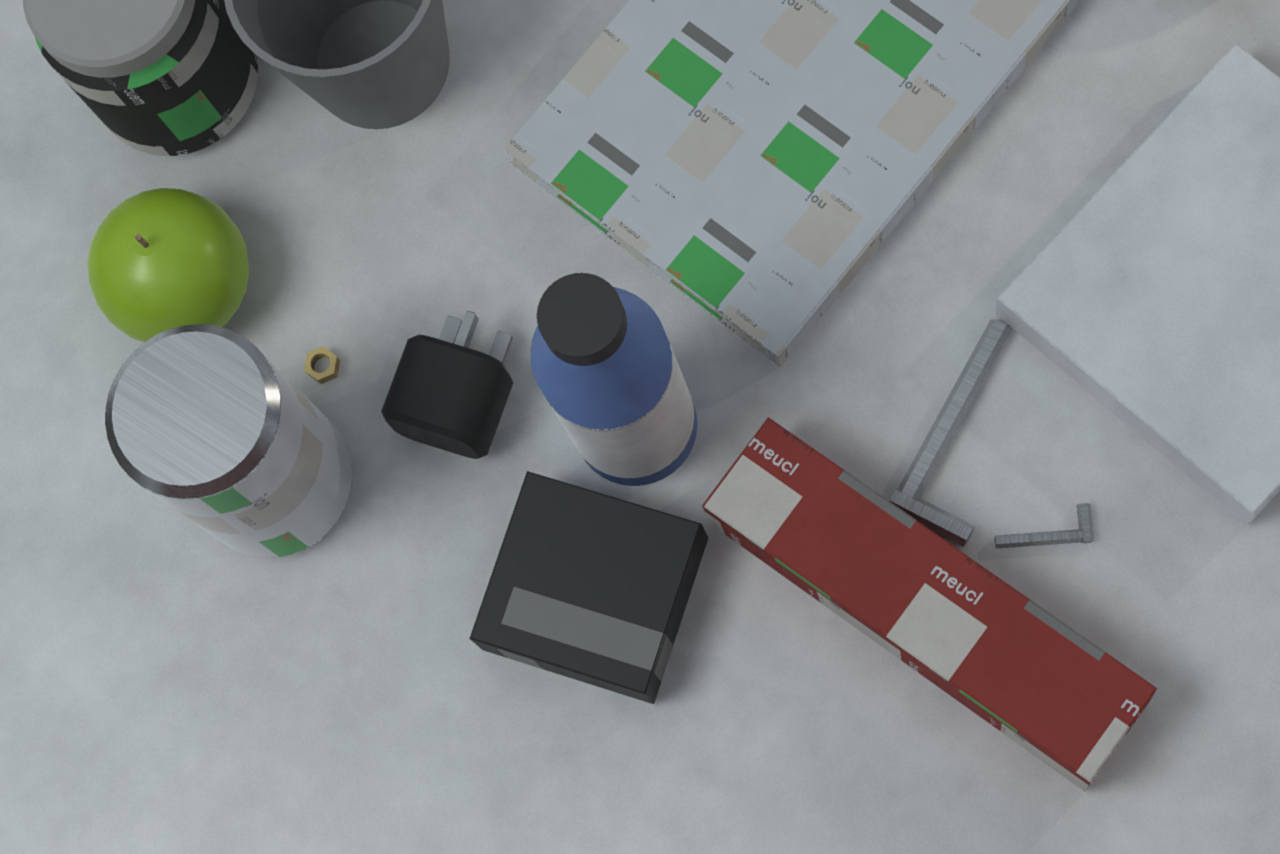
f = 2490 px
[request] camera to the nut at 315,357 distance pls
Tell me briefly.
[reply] Estimated at 41 inches.
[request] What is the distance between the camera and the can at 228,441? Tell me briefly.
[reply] 36 inches from the camera.
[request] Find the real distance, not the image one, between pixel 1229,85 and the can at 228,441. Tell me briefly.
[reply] roughly 16 inches
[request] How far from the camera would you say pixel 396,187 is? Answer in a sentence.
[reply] Its depth is about 41 inches.
